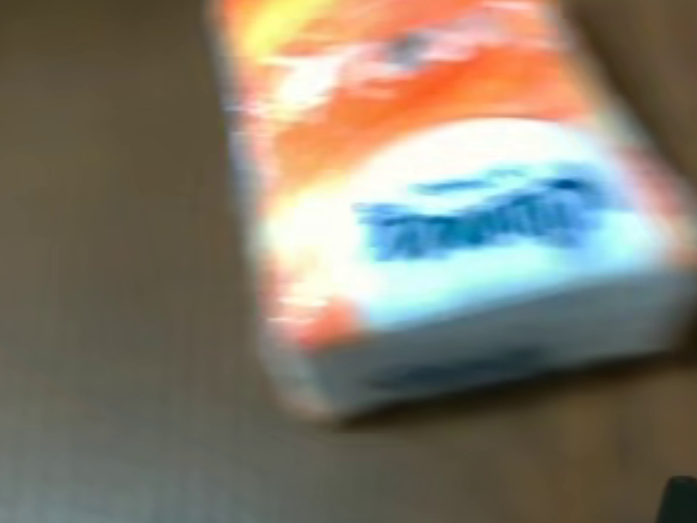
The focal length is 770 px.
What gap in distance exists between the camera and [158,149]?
157 millimetres

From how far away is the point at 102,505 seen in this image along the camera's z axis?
119 mm

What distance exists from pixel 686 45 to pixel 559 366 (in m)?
0.067

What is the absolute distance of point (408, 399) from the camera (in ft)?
0.391

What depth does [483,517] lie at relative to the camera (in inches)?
4.31

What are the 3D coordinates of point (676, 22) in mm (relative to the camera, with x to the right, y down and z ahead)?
(59, -43, 149)

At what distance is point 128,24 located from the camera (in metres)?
0.180

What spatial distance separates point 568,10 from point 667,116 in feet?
0.103

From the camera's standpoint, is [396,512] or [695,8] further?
[695,8]

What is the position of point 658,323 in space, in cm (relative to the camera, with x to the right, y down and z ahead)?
(4.1, 0.9, 10.9)

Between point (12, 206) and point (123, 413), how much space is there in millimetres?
59

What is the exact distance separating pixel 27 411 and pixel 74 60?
0.291 feet

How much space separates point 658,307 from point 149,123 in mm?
107

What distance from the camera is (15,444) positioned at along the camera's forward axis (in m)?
0.128

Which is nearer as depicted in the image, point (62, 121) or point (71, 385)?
point (71, 385)

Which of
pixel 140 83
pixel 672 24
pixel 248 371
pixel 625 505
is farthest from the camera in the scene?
pixel 140 83

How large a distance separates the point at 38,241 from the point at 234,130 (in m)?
0.046

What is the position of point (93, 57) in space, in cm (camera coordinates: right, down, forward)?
(-6.1, -4.8, 17.7)

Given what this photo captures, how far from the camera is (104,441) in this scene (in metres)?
0.125

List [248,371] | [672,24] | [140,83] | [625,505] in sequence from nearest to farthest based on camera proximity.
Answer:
[625,505] < [248,371] < [672,24] < [140,83]

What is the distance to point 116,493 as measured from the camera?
0.120 m

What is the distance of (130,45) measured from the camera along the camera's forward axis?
17.6 centimetres

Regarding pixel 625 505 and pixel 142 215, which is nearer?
pixel 625 505
